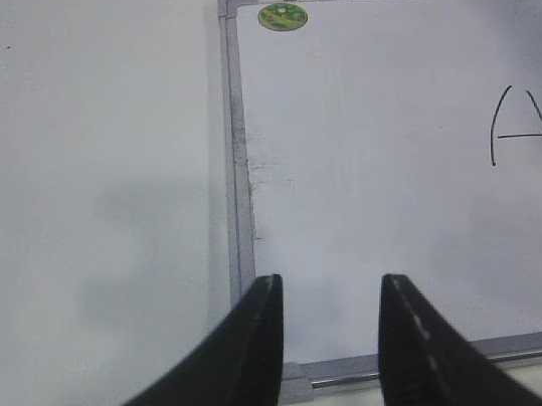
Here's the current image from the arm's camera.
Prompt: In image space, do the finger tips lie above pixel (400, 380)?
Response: Yes

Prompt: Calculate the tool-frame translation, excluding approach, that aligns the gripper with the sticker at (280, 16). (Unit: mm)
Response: 49 mm left / 50 mm up

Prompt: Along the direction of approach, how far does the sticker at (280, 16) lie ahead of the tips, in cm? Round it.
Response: Approx. 44 cm

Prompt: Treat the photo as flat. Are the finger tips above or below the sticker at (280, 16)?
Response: Below

